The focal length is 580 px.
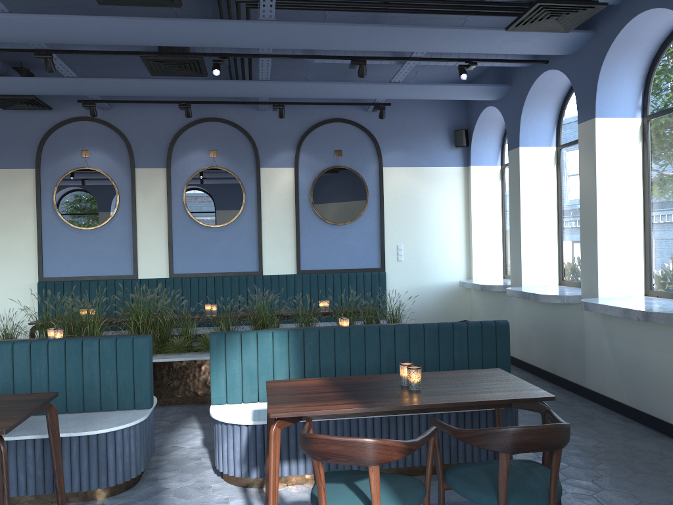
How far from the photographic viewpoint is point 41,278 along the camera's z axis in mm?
7889

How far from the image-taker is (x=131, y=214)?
8.07m

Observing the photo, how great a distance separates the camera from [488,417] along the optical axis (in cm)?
389

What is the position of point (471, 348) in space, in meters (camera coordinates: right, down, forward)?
(1.00, 0.70, 4.30)

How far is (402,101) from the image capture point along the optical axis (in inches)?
338

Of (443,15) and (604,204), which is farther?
(443,15)

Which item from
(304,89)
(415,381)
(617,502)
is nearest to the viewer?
(415,381)

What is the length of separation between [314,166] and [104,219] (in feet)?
9.88

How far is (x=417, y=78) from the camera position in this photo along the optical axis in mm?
8311

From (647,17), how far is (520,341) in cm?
380

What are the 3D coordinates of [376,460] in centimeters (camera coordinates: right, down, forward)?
(16, 81, 227)

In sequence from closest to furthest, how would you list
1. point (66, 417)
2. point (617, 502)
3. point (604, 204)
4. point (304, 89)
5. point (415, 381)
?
point (415, 381) < point (617, 502) < point (66, 417) < point (604, 204) < point (304, 89)

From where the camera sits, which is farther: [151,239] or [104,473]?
[151,239]

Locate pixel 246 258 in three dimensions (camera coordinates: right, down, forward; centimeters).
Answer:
(-128, 8, 828)

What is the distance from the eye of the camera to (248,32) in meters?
5.06

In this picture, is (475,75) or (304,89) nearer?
(304,89)

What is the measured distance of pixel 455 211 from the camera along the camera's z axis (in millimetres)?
8699

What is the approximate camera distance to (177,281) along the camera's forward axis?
8.09 metres

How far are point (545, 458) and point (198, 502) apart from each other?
2.06 metres

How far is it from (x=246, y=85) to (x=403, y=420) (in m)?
4.51

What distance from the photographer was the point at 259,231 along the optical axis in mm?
8282

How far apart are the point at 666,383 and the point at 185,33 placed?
4881 mm

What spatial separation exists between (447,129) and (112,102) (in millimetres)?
4687
